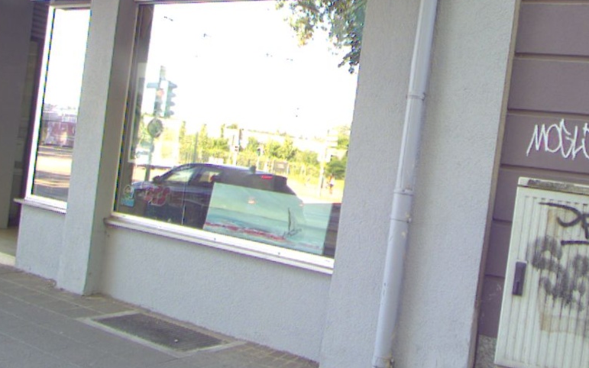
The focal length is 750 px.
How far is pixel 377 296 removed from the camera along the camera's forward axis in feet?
15.4

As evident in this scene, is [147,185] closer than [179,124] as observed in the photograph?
No

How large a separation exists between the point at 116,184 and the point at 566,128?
399cm

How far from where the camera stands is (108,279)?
6.63m

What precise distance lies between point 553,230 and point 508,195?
49 cm

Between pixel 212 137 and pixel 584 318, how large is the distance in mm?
6995

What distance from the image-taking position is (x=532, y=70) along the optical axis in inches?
167

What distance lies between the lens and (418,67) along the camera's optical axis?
14.7 ft

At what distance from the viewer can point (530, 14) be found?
4.25m

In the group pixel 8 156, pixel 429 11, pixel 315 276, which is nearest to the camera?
pixel 429 11

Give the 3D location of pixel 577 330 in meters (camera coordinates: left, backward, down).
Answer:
(-1.43, -3.74, 0.71)

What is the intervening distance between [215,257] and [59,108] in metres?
2.58

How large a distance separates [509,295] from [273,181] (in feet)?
21.2

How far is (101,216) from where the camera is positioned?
6.59m

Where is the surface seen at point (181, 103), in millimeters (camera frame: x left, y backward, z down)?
(925, -6274, -638)

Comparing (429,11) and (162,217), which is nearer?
(429,11)

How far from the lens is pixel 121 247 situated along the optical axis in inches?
257

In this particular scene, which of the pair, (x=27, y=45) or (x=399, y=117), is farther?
(x=27, y=45)

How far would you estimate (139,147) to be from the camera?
6572mm

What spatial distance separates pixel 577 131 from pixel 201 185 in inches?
257

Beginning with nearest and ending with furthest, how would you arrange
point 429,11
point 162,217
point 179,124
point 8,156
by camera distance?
point 429,11
point 179,124
point 162,217
point 8,156

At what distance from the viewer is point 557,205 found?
3819 mm

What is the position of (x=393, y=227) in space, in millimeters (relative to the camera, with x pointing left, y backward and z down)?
(-605, -4522, 251)
